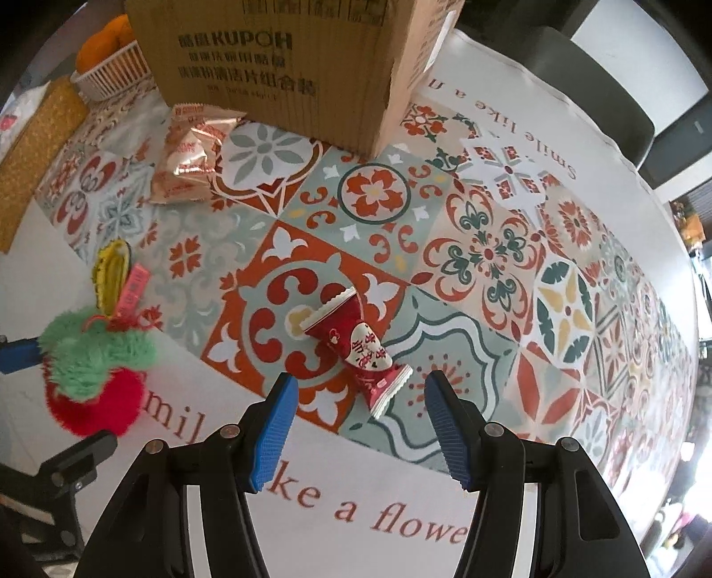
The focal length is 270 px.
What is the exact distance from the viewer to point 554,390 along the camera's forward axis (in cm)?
16.5

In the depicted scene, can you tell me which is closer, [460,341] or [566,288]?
[460,341]

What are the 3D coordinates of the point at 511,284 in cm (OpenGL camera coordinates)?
(10.8, 1.6, -17.5)

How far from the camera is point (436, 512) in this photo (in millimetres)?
140

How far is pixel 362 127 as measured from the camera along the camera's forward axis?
0.147 meters

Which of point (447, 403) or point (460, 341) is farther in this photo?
point (460, 341)

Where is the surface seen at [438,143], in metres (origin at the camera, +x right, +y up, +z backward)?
(0.064, 0.134, -0.192)

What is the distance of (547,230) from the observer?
19.1 centimetres

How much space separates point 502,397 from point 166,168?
0.906 feet

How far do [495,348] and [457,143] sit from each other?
17.0 cm

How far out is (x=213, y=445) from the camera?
0.217 ft

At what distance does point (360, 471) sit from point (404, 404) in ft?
0.161

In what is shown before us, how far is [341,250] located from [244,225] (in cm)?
6.5

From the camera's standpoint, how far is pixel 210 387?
0.458 ft

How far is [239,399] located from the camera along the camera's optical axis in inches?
5.55

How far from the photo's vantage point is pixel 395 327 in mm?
159

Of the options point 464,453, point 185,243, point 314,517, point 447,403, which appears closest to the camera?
point 464,453
